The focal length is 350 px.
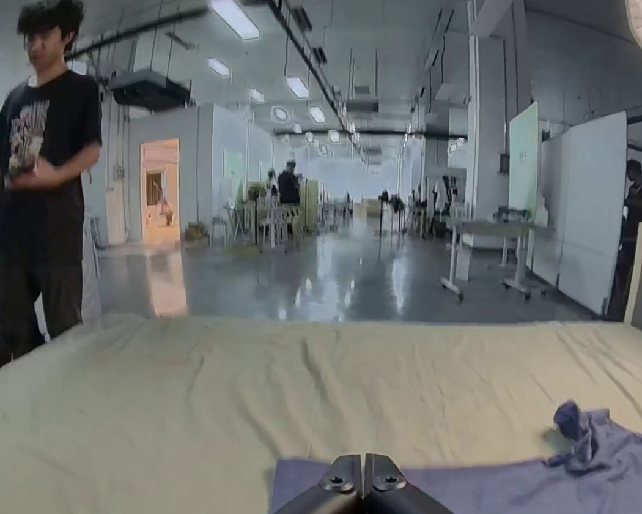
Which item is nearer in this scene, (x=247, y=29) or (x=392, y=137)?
(x=247, y=29)

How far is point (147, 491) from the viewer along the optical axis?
373mm

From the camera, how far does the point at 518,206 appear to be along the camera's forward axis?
12.485 feet

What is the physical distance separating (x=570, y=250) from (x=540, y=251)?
2.577ft

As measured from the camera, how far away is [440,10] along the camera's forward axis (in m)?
5.33

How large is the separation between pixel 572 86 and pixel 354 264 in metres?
6.22

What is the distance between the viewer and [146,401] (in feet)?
1.97

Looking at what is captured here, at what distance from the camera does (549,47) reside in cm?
520.4

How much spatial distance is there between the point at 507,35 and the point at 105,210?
8.43 metres

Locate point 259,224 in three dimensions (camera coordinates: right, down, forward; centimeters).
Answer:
(-109.9, -59.5, 619.5)

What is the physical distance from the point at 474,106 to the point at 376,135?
2.22 m

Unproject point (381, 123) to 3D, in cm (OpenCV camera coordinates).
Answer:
(127.3, -298.7, 733.4)

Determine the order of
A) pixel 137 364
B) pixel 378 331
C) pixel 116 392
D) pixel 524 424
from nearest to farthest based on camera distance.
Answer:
pixel 524 424
pixel 116 392
pixel 137 364
pixel 378 331

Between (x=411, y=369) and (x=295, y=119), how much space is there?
756.8 cm

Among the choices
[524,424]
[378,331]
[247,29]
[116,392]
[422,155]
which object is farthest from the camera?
[422,155]

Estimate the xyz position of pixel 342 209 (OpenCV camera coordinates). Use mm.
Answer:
(424, -959, 6988)

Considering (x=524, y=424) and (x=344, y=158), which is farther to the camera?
(x=344, y=158)

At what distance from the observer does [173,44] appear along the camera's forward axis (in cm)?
608.1

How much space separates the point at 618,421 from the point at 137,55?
27.966ft

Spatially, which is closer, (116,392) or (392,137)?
(116,392)

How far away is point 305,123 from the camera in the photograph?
293.14 inches

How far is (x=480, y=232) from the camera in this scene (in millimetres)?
3078

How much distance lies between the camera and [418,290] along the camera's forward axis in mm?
3350
